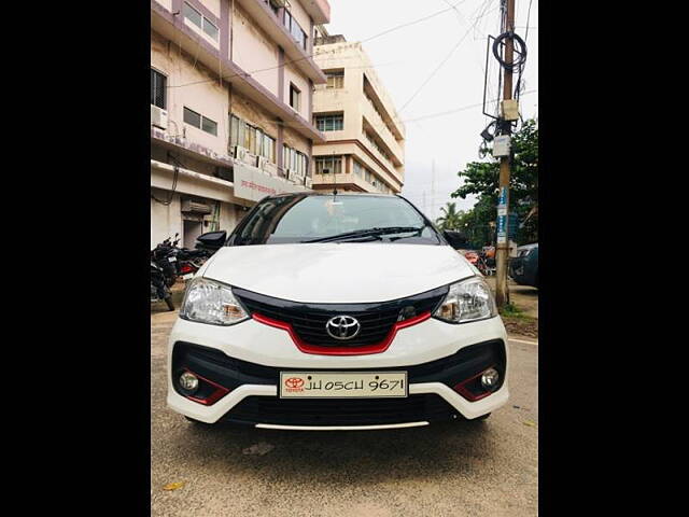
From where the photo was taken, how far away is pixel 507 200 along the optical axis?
609 cm

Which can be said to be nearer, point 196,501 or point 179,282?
point 196,501

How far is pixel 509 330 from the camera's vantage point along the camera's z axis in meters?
4.91

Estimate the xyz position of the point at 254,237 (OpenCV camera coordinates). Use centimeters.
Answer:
(-53, -12, 226)

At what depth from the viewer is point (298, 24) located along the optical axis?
56.8 feet

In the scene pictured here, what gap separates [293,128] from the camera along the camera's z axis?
17.1m

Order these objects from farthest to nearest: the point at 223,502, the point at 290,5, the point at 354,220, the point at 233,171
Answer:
the point at 290,5 → the point at 233,171 → the point at 354,220 → the point at 223,502

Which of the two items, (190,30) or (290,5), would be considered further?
(290,5)

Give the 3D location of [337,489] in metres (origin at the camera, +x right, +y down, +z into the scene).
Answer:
(-0.03, 0.87, 1.44)

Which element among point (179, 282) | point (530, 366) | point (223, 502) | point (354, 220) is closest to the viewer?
point (223, 502)

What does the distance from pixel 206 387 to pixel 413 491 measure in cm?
88

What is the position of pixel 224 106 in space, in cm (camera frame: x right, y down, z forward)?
(-386, -490, 1228)

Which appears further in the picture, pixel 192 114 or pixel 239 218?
pixel 239 218

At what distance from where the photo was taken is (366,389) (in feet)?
4.58

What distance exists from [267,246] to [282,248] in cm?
12

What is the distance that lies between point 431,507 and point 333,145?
27751 mm

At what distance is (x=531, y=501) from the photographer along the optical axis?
4.67ft

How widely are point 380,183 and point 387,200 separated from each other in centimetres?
3525

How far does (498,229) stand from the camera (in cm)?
628

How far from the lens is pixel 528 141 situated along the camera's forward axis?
46.9ft

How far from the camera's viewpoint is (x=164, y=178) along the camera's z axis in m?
9.59

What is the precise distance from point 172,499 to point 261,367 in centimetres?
58

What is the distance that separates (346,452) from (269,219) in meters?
1.44
